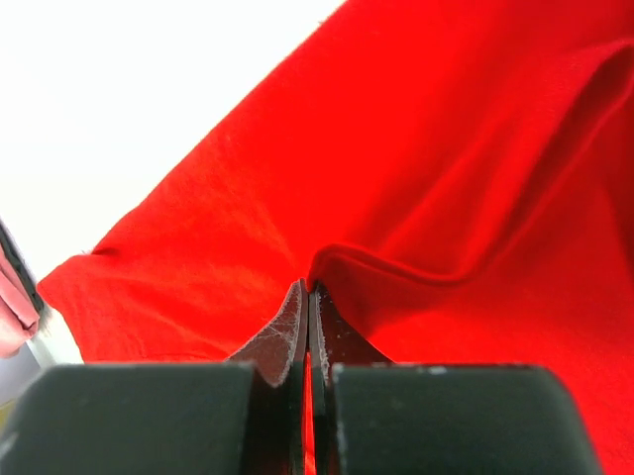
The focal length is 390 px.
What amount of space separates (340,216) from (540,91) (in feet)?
0.261

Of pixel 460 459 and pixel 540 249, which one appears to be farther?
pixel 540 249

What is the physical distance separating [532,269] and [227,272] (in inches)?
6.11

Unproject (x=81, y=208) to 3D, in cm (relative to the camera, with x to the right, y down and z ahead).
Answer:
(-20.5, -2.7, 33.7)

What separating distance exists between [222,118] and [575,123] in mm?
140

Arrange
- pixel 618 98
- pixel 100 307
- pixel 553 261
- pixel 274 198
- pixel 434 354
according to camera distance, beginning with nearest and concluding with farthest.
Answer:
1. pixel 618 98
2. pixel 553 261
3. pixel 434 354
4. pixel 274 198
5. pixel 100 307

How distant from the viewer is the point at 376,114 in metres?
0.134

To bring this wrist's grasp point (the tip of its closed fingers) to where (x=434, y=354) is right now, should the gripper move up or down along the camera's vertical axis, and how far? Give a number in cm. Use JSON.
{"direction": "down", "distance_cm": 2.6}

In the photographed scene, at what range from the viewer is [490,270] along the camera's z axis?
0.129 meters

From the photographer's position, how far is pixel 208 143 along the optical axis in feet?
0.632

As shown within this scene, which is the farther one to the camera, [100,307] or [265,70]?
[100,307]

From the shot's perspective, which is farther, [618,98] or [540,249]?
[540,249]

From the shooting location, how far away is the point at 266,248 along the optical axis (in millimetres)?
192

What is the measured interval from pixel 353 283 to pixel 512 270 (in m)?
0.060

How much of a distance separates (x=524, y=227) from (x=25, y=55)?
0.373 metres

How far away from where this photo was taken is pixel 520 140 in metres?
0.112

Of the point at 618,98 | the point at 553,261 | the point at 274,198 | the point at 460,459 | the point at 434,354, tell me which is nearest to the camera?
the point at 460,459

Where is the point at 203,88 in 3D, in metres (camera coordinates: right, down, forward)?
(-0.055, -0.074, 0.190)

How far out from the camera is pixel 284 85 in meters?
0.153

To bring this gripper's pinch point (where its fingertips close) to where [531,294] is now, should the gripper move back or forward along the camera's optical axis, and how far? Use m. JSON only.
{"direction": "back", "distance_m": 0.025}

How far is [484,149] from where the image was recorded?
0.119 m

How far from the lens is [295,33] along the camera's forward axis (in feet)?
0.485

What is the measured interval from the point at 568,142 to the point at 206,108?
0.515 ft

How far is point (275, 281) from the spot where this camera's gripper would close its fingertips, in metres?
0.052

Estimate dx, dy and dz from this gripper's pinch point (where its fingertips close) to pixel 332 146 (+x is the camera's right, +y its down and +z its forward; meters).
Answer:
(0.009, -0.056, 0.000)

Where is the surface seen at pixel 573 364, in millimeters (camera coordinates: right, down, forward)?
(84, 41, 124)

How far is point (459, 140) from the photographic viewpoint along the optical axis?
12.2 centimetres
